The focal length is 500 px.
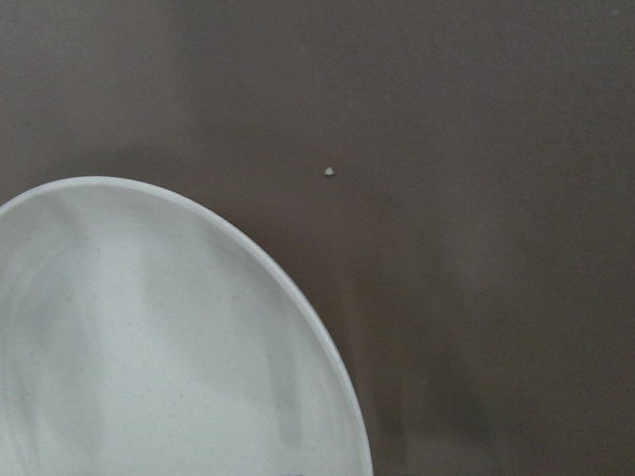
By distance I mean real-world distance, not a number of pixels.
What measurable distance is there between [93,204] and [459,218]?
0.135 meters

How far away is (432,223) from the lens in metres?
0.161

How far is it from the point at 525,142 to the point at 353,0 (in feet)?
0.231

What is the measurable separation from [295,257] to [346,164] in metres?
0.038

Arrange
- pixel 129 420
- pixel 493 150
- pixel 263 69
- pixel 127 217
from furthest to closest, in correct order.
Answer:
1. pixel 129 420
2. pixel 127 217
3. pixel 263 69
4. pixel 493 150

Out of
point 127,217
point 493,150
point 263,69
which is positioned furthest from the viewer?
point 127,217

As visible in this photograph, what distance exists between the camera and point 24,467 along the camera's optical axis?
9.23 inches

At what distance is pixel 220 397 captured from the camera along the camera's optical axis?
0.643ft

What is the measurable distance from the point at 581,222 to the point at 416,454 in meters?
0.094

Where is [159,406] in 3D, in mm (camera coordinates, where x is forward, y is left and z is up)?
(208, 66, -71)

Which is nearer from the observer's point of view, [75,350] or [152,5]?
[152,5]

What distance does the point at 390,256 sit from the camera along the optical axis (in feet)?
0.548

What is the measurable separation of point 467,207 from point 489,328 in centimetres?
3.9

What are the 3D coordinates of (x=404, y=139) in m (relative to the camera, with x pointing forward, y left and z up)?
(0.160, -0.028, 0.032)

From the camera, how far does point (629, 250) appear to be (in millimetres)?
144

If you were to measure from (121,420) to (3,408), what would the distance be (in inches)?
2.59

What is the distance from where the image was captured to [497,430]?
0.163m

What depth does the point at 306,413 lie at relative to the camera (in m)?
0.184

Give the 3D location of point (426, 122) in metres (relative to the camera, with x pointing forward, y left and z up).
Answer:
(0.158, -0.034, 0.037)

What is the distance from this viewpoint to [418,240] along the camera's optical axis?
0.163 metres

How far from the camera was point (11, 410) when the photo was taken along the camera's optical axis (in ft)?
0.766

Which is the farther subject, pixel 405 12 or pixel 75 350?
pixel 75 350
